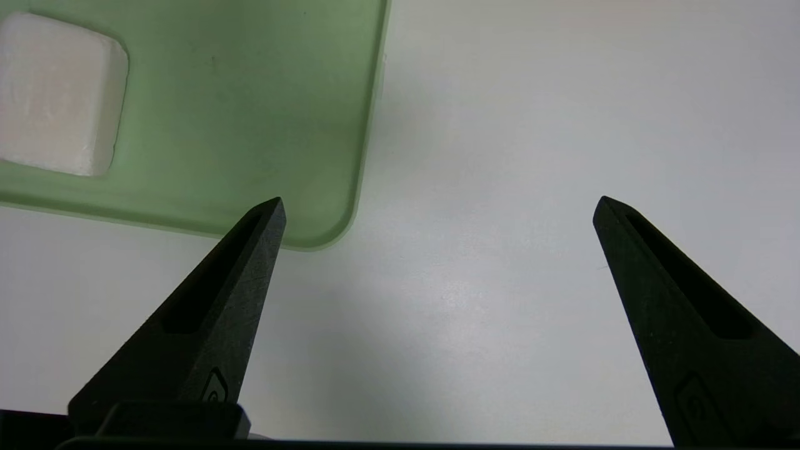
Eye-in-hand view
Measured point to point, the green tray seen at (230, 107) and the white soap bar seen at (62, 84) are 0.091 m apart.
